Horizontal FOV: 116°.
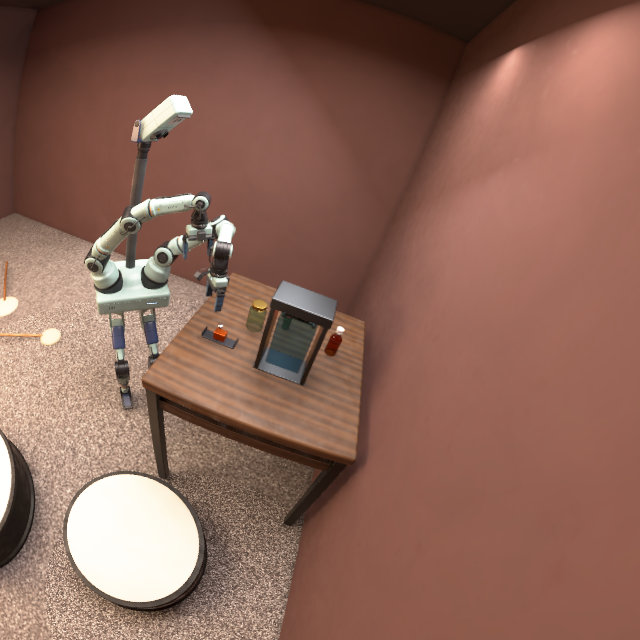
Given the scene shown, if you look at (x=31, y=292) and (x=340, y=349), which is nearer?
(x=340, y=349)

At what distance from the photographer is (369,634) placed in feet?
1.55

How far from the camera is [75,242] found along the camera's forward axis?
278.2 centimetres

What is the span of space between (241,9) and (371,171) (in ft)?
5.82

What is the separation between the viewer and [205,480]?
4.991 feet

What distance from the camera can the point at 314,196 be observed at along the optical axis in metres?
2.38

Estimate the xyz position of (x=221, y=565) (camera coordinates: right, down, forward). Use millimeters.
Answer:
(-483, 1204, 1167)

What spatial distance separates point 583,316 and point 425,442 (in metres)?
0.49

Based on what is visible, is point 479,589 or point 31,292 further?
point 31,292

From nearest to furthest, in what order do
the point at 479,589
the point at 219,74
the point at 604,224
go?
the point at 479,589, the point at 604,224, the point at 219,74

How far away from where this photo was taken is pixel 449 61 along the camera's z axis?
5.355 feet

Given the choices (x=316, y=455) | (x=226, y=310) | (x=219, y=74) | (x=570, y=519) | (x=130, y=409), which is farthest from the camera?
(x=219, y=74)

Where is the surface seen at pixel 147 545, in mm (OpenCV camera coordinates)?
(-740, 967, 966)

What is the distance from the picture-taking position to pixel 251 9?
156.4 cm

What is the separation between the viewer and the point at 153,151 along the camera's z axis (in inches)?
90.26

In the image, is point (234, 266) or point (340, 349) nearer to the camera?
point (340, 349)

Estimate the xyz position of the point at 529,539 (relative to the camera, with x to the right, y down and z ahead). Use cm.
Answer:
(29.1, 30.4, 29.4)

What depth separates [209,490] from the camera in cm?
148.2

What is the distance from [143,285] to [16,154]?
3.79 metres

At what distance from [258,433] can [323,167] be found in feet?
6.60

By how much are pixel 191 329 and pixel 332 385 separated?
627mm

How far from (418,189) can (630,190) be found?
1637 mm

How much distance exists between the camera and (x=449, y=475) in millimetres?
560
